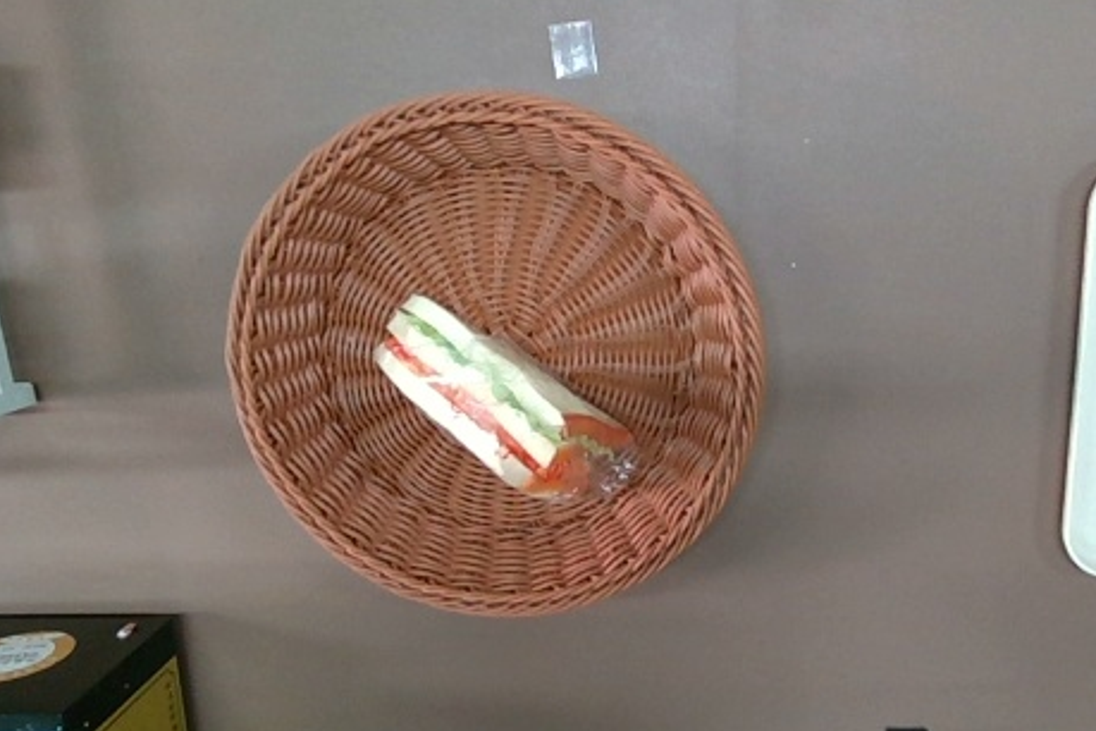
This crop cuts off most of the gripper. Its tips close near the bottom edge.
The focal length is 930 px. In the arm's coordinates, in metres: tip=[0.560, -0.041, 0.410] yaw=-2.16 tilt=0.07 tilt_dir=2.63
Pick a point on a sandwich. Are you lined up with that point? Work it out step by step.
Sandwich: pixel (502, 400)
Going straight down, the gripper lands at: (644, 335)
Gap right in the picture ~ -0.070 m
Gap up in the picture ~ -0.017 m
Picture right, in the arm's axes = (cos(yaw), sin(yaw)) = (cos(-2.16), sin(-2.16)) = (-0.556, -0.831)
Picture up, in the arm's axes = (-sin(yaw), cos(yaw)) = (0.831, -0.556)
Move = gap right * picture right + gap up * picture up = -0.070 * (-0.556, -0.831) + (-0.017) * (0.831, -0.556) = (0.025, 0.068) m
Target = tip + move = (0.560, -0.041) + (0.025, 0.068) = (0.585, 0.027) m
Length of the move = sqrt(0.025**2 + 0.068**2) = 0.072 m
Lined up (within 0.02 m)? 0.072 >= 0.02, so no
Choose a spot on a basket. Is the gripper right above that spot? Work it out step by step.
Basket: pixel (598, 213)
Going straight down, the gripper lands at: (644, 335)
Gap right in the picture ~ -0.026 m
Gap up in the picture ~ 0.072 m
Picture right, in the arm's axes = (cos(yaw), sin(yaw)) = (cos(-2.16), sin(-2.16)) = (-0.556, -0.831)
Picture up, in the arm's axes = (-sin(yaw), cos(yaw)) = (0.831, -0.556)
Move = gap right * picture right + gap up * picture up = -0.026 * (-0.556, -0.831) + 0.072 * (0.831, -0.556) = (0.074, -0.018) m
Target = tip + move = (0.560, -0.041) + (0.074, -0.018) = (0.634, -0.059) m
Length of the move = sqrt(0.074**2 + (-0.018)**2) = 0.076 m
Lined up (within 0.02 m)? 0.076 >= 0.02, so no
